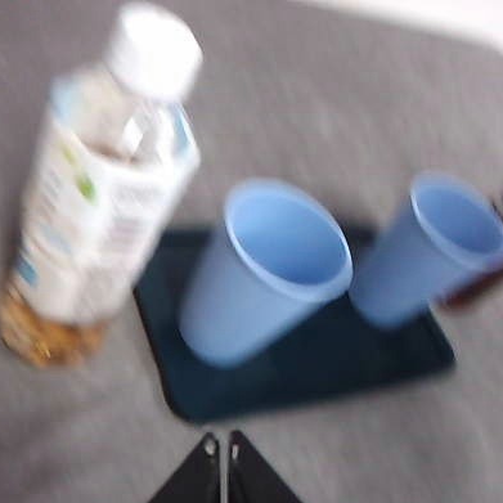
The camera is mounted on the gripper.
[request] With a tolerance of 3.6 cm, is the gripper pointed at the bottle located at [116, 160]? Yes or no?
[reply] no
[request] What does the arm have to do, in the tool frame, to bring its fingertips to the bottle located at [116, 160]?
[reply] left by 4.4 cm, up by 4.5 cm, forward by 13.3 cm
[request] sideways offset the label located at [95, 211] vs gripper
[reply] left by 5.6 cm
